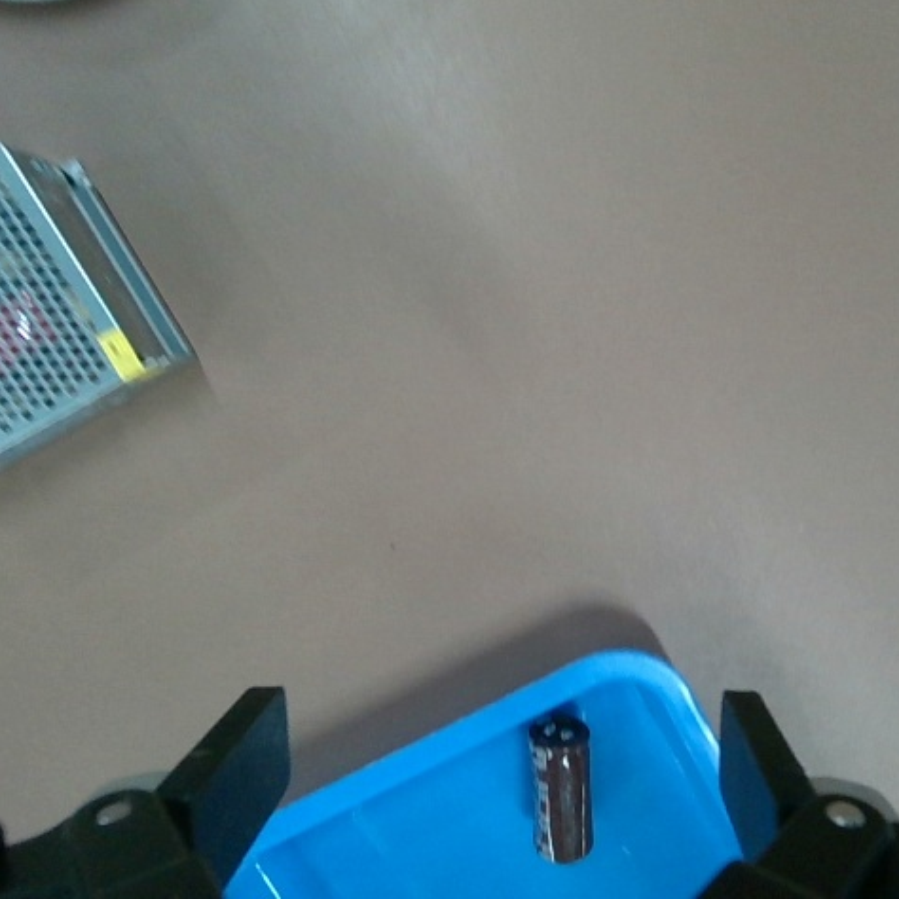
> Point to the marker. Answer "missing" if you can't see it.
missing
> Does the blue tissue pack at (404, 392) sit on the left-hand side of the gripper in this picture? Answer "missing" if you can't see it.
missing
> Report fingertip-to-perforated metal box range. Answer "missing" if you can't see it.
260 mm
